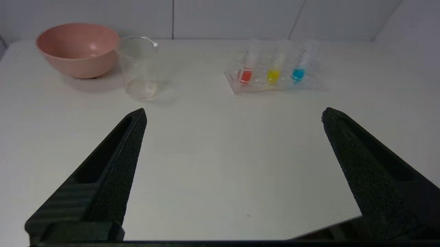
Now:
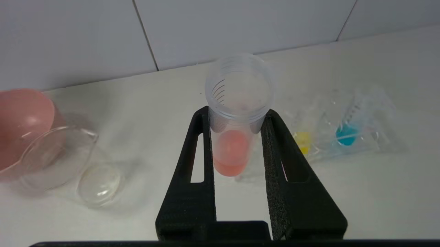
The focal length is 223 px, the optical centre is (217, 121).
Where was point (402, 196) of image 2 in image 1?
[331, 108]
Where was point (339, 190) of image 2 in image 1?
[297, 103]
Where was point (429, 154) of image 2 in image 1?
[344, 92]
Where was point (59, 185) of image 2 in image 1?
[110, 88]
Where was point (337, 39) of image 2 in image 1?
[291, 35]
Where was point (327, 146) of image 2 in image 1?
[289, 83]
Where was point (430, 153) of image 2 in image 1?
[345, 91]
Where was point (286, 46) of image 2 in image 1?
[260, 33]
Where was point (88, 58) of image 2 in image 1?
[130, 15]
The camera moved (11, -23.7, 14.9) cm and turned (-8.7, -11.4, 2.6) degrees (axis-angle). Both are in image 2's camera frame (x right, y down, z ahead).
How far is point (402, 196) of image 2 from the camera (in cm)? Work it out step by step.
Same point in image 1: (331, 108)
Lens distortion: small
Corrected for the turn = (331, 108) rotated by (8.7, 11.4, -2.6) degrees = (396, 62)
Shift in y = 62 - 196 = -134 px
Pixels from centre = 62 - 121 = -59 px
Depth = (focal length × move down - pixels from centre × move ahead) / shift = (223 × (-23.7) - (-59) × 14.9) / (-134) = (-5285.1 - (-879.1)) / (-134) = -4406 / (-134) = 32.9 cm
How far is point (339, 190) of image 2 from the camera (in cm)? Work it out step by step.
Same point in image 1: (297, 103)
Lens distortion: small
Corrected for the turn = (297, 103) rotated by (8.7, 11.4, -2.6) degrees = (353, 59)
Shift in y = 59 - 190 = -131 px
Pixels from centre = 59 - 121 = -62 px
Depth = (focal length × move down - pixels from centre × move ahead) / shift = (223 × (-23.7) - (-62) × 14.9) / (-131) = (-5285.1 - (-923.8)) / (-131) = -4361.3 / (-131) = 33.3 cm
